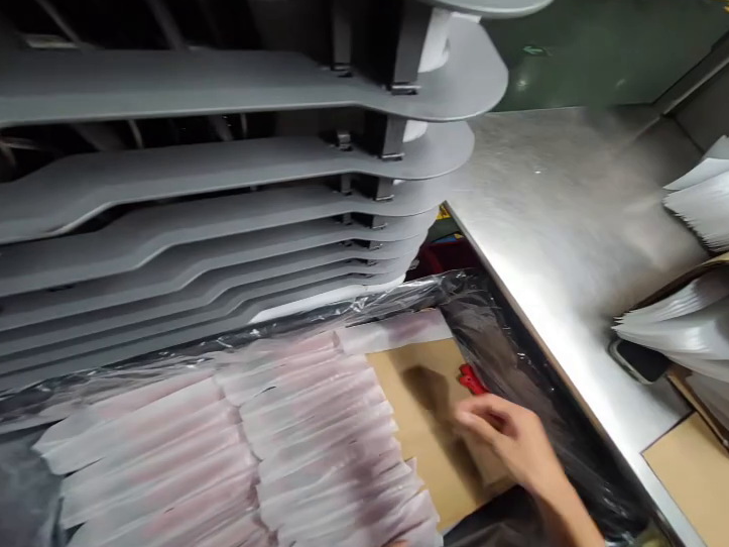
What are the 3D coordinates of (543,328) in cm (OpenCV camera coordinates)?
(19.6, 8.0, 32.6)

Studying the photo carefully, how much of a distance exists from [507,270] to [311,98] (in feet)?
0.962

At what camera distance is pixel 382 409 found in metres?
0.531

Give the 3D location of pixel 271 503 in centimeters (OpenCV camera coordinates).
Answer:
(-12.3, 41.0, 46.6)

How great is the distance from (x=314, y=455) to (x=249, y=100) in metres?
0.550

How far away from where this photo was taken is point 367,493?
45.7cm

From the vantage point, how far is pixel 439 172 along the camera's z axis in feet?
0.605

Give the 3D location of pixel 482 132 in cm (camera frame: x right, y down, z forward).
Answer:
(16.5, -26.2, 45.8)

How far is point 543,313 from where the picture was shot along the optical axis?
33.3cm

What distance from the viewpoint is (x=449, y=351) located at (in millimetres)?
591

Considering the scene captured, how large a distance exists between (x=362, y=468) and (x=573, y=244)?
0.520m

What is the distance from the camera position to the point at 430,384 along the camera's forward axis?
1.877 feet

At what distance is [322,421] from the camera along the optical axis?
514 millimetres

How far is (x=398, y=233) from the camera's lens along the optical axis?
27.2 centimetres

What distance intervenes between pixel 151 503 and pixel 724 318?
734mm

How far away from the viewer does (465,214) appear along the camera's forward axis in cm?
39.1
